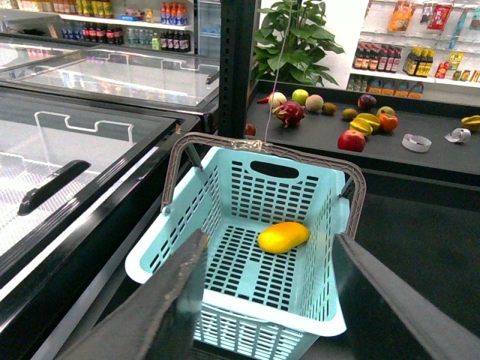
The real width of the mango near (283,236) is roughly 6.5 cm.
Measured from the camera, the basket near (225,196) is 71.9 cm away.
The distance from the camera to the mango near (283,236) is 64.7 cm.
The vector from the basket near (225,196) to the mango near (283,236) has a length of 17.1 cm.
